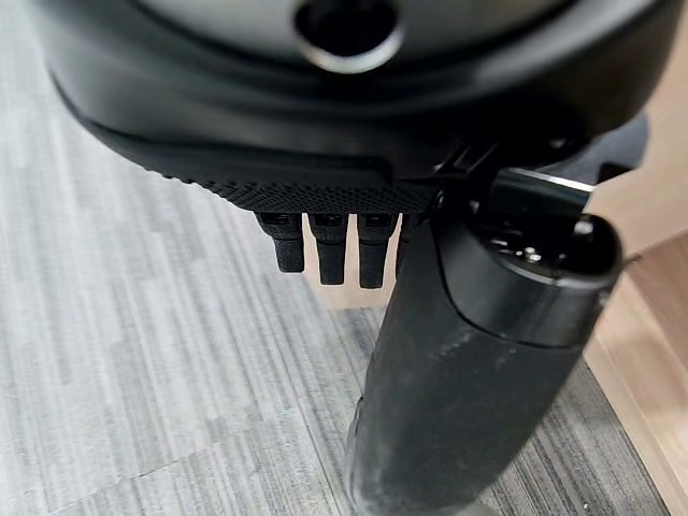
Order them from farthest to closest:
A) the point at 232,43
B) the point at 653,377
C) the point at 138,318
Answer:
the point at 138,318
the point at 653,377
the point at 232,43

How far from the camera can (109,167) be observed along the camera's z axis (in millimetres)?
744

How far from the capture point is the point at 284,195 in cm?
7.4

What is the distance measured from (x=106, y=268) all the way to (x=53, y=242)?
144 millimetres

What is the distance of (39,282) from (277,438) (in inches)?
23.21

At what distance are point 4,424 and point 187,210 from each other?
1.709ft

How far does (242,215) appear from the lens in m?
0.70

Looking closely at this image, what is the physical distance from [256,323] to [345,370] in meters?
0.20

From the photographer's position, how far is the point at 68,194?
0.73 m

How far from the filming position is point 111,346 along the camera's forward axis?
24.79 inches

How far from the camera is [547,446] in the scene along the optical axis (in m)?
0.57

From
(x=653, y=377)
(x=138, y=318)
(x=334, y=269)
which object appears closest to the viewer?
(x=334, y=269)

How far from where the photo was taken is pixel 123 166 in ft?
2.44

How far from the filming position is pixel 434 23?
0.04 m

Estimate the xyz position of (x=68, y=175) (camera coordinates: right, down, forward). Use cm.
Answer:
(-66.1, -21.4, 74.0)

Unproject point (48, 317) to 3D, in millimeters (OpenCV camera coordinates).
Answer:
(-618, 95, 648)

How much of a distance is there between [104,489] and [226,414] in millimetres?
236

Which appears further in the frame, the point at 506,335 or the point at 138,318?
the point at 138,318

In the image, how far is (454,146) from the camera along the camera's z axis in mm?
52

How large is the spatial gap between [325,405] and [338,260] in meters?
0.49

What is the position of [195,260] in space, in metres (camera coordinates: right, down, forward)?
(-0.340, -0.020, 0.677)

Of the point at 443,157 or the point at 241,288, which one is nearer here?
the point at 443,157

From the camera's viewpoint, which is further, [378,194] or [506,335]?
[378,194]
